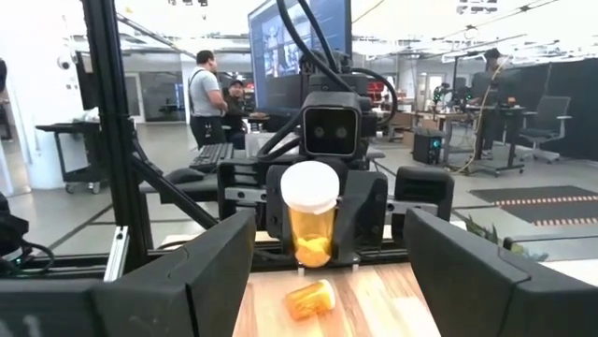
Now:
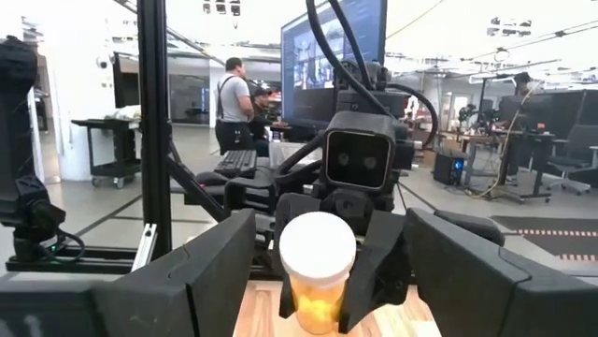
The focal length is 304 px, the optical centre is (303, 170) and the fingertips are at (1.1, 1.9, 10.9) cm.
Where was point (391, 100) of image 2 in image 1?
[355, 80]
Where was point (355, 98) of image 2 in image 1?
[324, 81]
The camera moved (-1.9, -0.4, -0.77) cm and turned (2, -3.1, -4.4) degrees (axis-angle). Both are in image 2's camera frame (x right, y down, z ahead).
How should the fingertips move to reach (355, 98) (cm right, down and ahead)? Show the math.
In image 1: (324, 81)
Lens distortion: small
Without the rotation = (324, 81) rotated by (-2, 3.1, 4.4) degrees = (347, 94)
Parallax in x = 347 − 355 = -8 px, too small to triangulate
Depth ≈ 26.1 cm
Right of the camera = (x − centre x) × depth ÷ focal length = (355 − 303) × 26.1 ÷ 304 = 4.5 cm
Down from the camera = (y − centre y) × depth ÷ focal length = (98 − 170) × 26.1 ÷ 304 = -6.2 cm
Offset = (right, down, depth) − fingertips = (4.5, -6.2, 26.1) − (1.1, 1.9, 10.9) = (3.4, -8.1, 15.2) cm
Between the fingers? no
